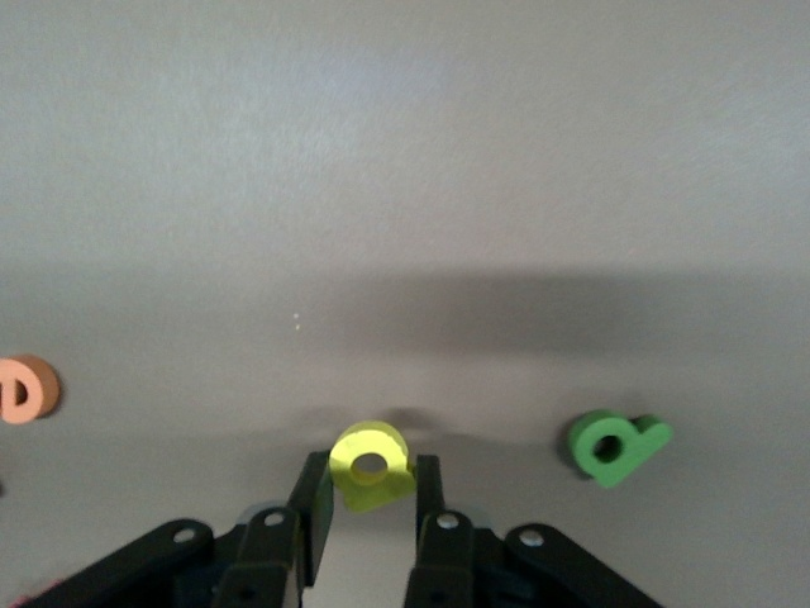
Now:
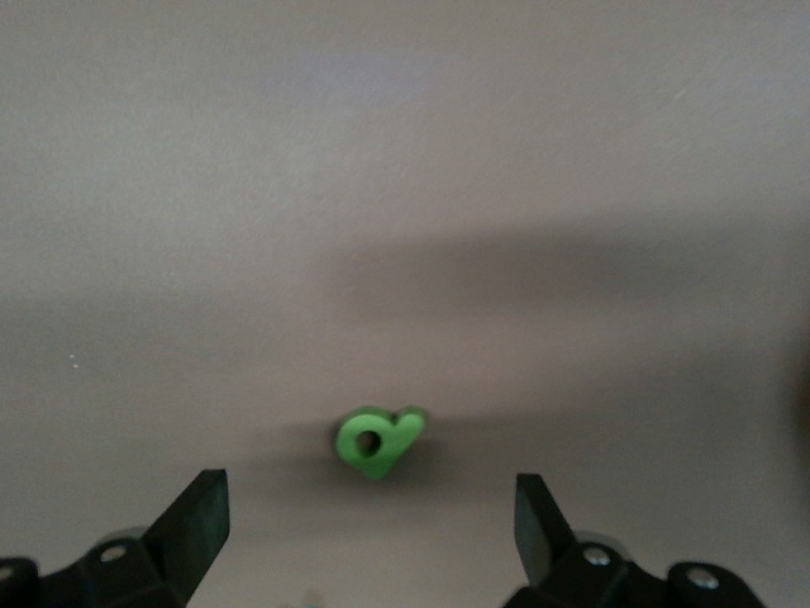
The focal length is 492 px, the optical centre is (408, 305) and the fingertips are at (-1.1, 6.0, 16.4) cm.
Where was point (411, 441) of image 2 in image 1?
[654, 452]
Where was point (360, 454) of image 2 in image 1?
[596, 458]
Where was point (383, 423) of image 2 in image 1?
[630, 431]
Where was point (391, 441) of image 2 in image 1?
[634, 449]
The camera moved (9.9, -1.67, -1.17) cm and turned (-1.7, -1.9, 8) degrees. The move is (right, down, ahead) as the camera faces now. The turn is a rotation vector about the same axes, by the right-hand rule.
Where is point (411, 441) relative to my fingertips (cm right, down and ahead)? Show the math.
In image 1: (654, 452)
Lens distortion: small
Without the rotation = (654, 452) rotated by (1.7, 1.9, -8) degrees = (690, 402)
Parallax in x = 690 − 411 = 279 px
Pixels from centre = 690 − 408 = 282 px
Depth = (focal length × move right − pixels from centre × move ahead) ÷ parallax = (492 × 9.9 − 282 × (-1.17)) ÷ 279 = (4870.8 − (-329.94)) ÷ 279 = 5200.74 ÷ 279 = 18.6 cm
Right of the camera = (x − centre x) × depth ÷ focal length = (411 − 408) × 18.6 ÷ 492 = 0.1 cm
Down from the camera = (y − centre y) × depth ÷ focal length = (441 − 305) × 18.6 ÷ 492 = 5.1 cm
Offset = (right, down, depth) − fingertips = (0.1, 5.1, 18.6) − (-1.1, 6.0, 16.4) = (1.2, -0.9, 2.2) cm
Between the fingers? no
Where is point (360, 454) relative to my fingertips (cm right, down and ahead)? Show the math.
In image 1: (596, 458)
Lens distortion: small
Without the rotation = (596, 458) rotated by (1.7, 1.9, -8) degrees = (632, 415)
Parallax in x = 632 − 360 = 272 px
Pixels from centre = 632 − 408 = 224 px
Depth = (focal length × move right − pixels from centre × move ahead) ÷ parallax = (492 × 9.9 − 224 × (-1.17)) ÷ 272 = (4870.8 − (-262.08)) ÷ 272 = 5132.88 ÷ 272 = 18.9 cm
Right of the camera = (x − centre x) × depth ÷ focal length = (360 − 408) × 18.9 ÷ 492 = -1.8 cm
Down from the camera = (y − centre y) × depth ÷ focal length = (454 − 305) × 18.9 ÷ 492 = 5.7 cm
Offset = (right, down, depth) − fingertips = (-1.8, 5.7, 18.9) − (-1.1, 6.0, 16.4) = (-0.7, -0.3, 2.5) cm
Between the fingers? no
